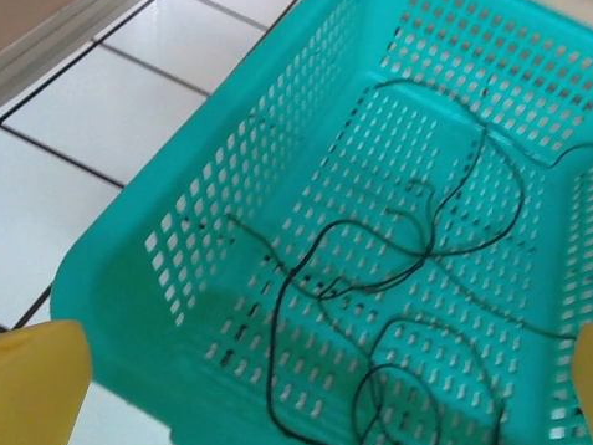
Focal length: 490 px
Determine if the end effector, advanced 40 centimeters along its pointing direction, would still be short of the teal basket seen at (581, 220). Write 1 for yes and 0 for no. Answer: 0
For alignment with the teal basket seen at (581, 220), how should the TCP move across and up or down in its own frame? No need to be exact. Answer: 7 inches to the right, 5 inches down
